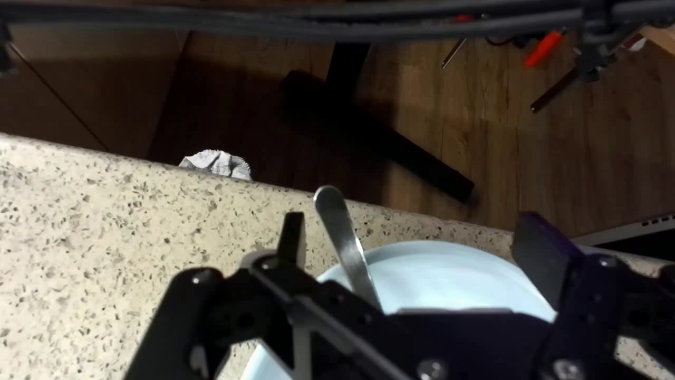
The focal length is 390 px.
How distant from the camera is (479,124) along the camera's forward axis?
1338mm

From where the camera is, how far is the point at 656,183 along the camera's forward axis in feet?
4.57

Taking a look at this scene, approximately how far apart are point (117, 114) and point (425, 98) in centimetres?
93.5

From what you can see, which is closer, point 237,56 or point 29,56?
point 29,56

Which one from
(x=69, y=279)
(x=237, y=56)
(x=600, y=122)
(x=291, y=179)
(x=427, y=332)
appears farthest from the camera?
(x=600, y=122)

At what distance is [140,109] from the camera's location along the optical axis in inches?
35.31

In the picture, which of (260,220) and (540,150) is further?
(540,150)

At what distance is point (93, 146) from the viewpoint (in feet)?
2.37

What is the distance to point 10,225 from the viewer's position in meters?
0.23

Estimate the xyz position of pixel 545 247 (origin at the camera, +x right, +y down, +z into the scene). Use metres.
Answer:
(0.073, 0.020, 0.137)

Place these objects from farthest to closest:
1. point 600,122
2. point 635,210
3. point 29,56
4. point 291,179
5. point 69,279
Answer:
point 600,122 > point 635,210 > point 291,179 > point 29,56 > point 69,279

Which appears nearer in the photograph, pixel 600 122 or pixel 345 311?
pixel 345 311

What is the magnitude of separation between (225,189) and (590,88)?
5.430 ft

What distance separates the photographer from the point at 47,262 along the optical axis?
224 mm

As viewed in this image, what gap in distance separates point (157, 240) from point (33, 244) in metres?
0.07

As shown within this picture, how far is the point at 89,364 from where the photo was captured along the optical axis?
212 mm

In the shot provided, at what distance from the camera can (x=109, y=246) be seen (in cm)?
23.3

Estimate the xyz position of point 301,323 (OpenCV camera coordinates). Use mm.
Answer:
(-9, 32, 93)

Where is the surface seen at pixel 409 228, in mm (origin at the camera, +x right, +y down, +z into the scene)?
(49, 27, 273)

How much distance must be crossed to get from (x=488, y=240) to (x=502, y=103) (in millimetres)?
1249

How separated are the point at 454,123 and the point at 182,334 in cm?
133.2

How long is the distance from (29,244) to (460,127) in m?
1.27

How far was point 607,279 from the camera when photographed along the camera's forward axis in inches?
4.07
